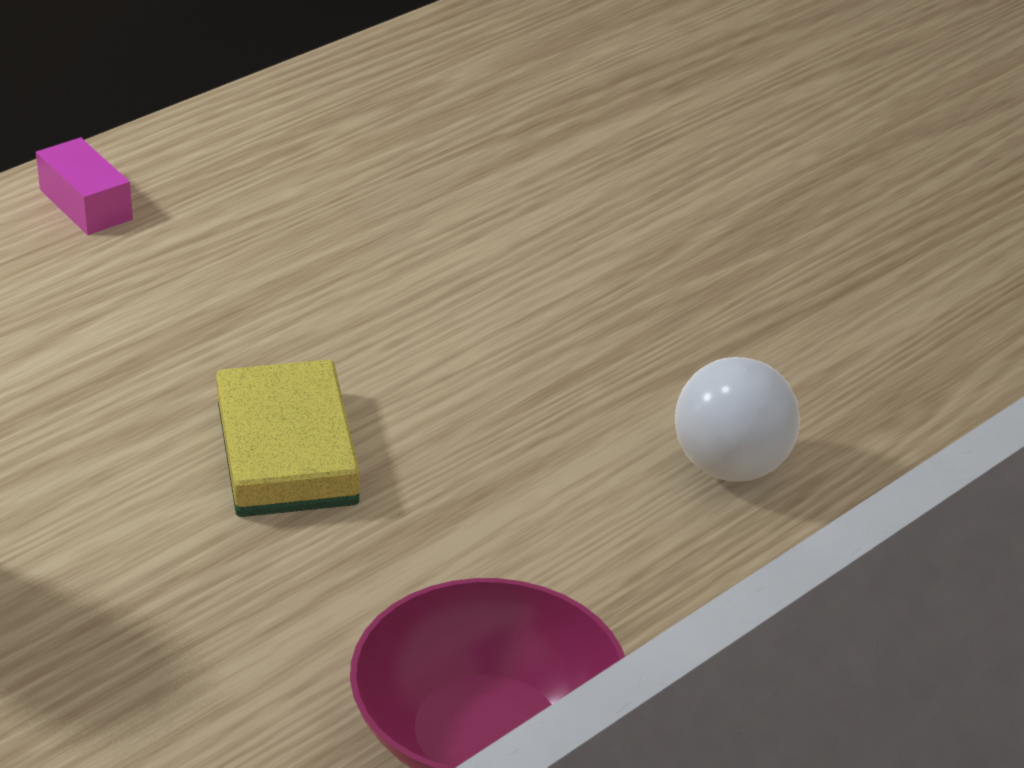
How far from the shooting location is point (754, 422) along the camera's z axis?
115.4 cm

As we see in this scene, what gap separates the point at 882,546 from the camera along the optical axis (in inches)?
33.03

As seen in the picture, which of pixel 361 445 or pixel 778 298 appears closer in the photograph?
pixel 361 445

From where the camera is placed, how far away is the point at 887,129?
4.925ft

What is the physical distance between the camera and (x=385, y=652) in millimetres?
1046

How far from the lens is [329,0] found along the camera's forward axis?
2.976 meters

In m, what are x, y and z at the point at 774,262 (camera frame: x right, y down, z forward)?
(0.162, -0.075, 1.368)

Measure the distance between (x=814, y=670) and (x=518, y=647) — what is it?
9.77 inches

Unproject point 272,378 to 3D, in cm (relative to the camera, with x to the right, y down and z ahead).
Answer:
(-13.2, -0.3, 121.6)

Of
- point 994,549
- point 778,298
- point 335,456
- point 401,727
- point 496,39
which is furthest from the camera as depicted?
point 496,39

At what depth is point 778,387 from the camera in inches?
45.89

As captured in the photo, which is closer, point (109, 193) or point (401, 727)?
point (401, 727)

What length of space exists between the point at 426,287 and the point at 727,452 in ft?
0.844

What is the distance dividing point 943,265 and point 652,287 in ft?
0.608

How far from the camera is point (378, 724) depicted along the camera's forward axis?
1013 millimetres

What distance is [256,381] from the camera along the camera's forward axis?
121.4 cm

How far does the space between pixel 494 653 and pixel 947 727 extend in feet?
0.733
